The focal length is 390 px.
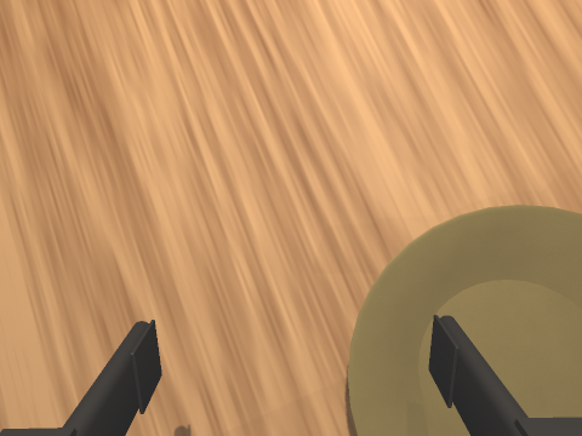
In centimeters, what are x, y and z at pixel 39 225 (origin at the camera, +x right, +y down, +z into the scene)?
(-15.6, 0.5, 24.3)

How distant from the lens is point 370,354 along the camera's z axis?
18.9 cm

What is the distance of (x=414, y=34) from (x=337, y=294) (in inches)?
6.24

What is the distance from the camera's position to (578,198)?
0.202 meters

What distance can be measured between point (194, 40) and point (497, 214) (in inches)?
8.07

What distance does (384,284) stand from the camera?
7.45 inches

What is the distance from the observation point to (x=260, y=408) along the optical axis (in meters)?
0.209

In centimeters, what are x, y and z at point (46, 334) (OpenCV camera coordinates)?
(-14.5, 7.0, 23.2)

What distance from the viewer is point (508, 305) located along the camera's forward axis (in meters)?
0.196

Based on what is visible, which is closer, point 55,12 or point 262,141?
point 262,141

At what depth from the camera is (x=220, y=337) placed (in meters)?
0.218

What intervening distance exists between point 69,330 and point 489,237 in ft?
0.784

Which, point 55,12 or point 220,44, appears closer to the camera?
point 220,44

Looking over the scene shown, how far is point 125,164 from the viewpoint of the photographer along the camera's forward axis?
0.241m

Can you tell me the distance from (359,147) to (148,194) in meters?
0.129

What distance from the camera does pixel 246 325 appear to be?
217 millimetres
